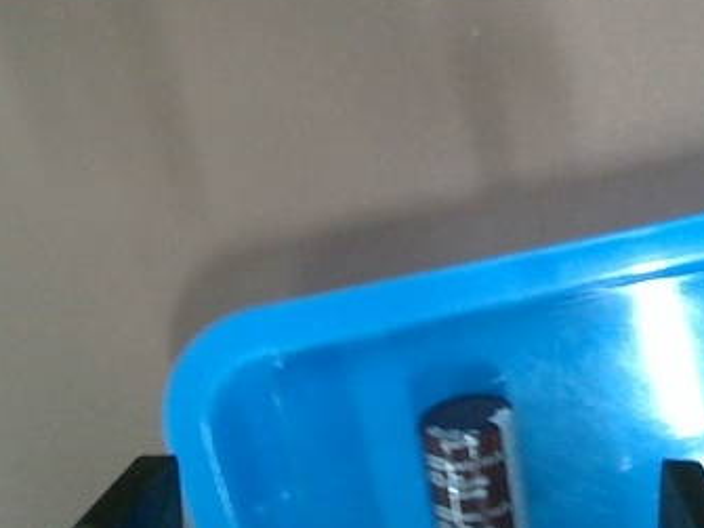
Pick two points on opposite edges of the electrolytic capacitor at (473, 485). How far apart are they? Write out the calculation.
Actual span ≈ 2.6 cm
Edge pixels: (430, 491), (517, 481)
Span in pixels = √((517 - 430)² + (491 - 481)²) = 88 px
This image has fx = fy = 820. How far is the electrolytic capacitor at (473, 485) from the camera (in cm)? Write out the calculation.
Depth = focal length · actual span / span in pixels = 820 · 2.6 / 88 = 24.2 cm
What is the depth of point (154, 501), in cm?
13.9
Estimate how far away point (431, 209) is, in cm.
25.2
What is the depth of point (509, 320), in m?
0.256
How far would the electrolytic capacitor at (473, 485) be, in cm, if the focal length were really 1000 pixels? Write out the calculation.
Depth = focal length · actual span / span in pixels = 1000 · 2.6 / 88 = 29.5 cm
